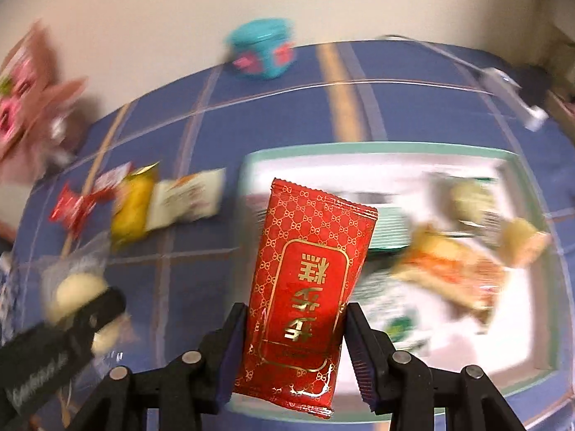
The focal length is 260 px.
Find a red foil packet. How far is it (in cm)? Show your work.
Location: (309, 282)
Endpoints: (251, 287), (345, 309)
Size in pixels = √((345 − 251)² + (309 − 287)²) = 97 px
True size ≈ 4.5 cm
Depth = focal length × true size ÷ size in pixels = 260 × 4.5 ÷ 97 = 12.1 cm
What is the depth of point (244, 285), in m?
0.214
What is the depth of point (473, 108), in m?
0.261
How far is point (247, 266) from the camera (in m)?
0.217
